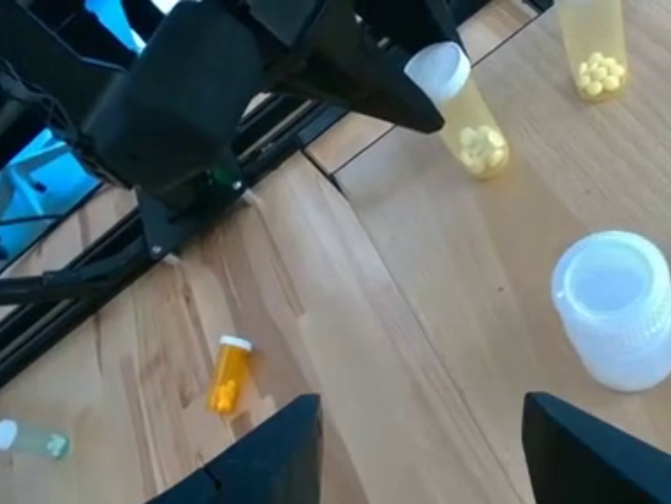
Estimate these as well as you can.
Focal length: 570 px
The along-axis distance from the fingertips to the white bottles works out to 0.056 metres.
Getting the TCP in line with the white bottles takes 0.057 metres right and 0.001 metres up.
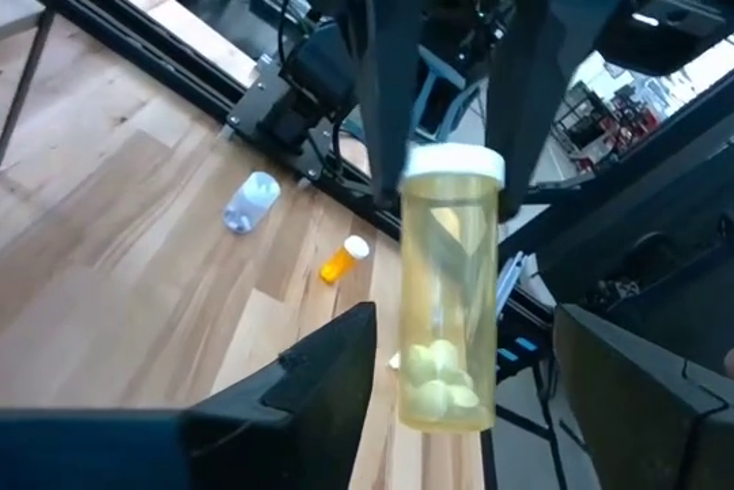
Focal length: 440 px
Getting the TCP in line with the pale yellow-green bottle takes 0.007 metres left and 0.013 metres up.
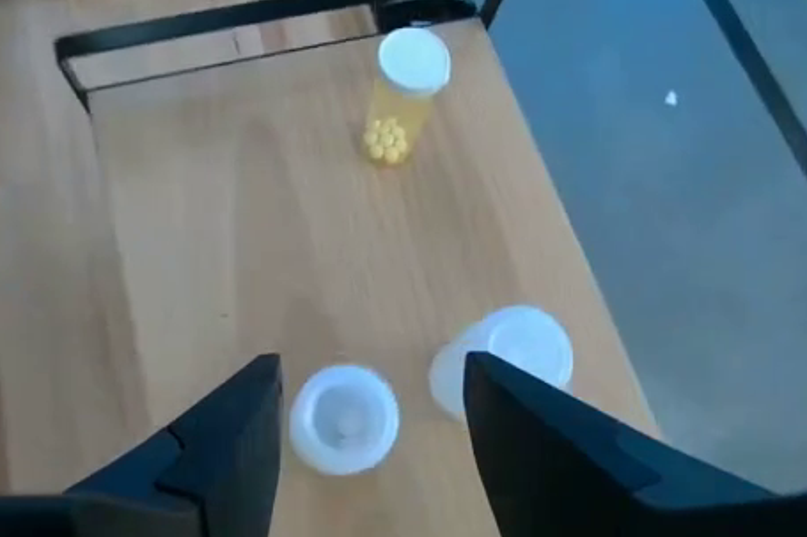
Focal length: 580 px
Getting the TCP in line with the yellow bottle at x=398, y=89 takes 0.014 metres right and 0.046 metres up.
